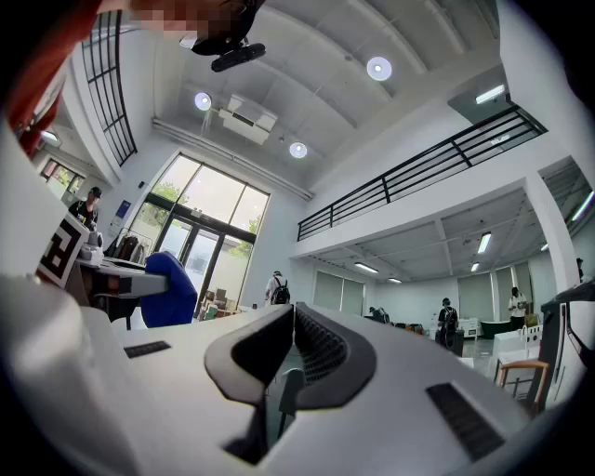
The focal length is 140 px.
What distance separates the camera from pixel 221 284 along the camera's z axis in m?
3.455

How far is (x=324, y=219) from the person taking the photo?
3745mm

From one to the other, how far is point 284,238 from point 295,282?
144.8cm

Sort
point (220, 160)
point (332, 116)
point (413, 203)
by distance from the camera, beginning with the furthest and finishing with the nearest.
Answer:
point (220, 160)
point (332, 116)
point (413, 203)

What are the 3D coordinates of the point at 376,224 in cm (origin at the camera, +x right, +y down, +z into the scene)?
(133.7, -21.0, 223.4)

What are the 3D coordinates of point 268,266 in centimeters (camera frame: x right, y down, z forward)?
(-89.5, 87.9, 404.8)

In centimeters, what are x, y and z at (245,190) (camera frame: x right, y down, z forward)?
(-179.1, -159.0, 448.8)

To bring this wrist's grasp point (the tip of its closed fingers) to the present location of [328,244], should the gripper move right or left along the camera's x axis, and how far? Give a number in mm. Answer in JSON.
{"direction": "right", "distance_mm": 682}

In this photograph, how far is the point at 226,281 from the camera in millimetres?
3543

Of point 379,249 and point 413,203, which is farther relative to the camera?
point 379,249

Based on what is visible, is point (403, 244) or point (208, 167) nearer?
point (403, 244)

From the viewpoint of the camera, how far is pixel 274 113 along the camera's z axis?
9.790ft

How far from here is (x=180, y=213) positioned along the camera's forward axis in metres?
3.230

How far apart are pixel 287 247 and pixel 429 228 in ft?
12.264

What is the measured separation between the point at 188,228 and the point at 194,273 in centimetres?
127.3

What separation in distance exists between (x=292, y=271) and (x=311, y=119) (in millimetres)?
4683

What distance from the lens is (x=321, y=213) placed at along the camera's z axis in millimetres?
4121

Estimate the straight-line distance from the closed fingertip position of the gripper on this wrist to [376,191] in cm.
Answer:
318.7

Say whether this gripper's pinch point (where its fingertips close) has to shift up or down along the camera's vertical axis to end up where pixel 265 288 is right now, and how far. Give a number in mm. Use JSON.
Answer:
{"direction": "down", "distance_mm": 1441}

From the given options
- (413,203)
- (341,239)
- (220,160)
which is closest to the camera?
(413,203)

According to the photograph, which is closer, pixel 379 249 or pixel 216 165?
pixel 379 249

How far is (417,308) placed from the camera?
4.543m

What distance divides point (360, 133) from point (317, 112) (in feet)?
4.542

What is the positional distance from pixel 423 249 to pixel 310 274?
343.9 centimetres

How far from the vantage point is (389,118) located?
2583 millimetres

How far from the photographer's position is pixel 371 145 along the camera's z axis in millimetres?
2998

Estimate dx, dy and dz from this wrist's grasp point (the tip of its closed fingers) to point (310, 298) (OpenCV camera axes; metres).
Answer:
(0.427, 2.037, 4.363)
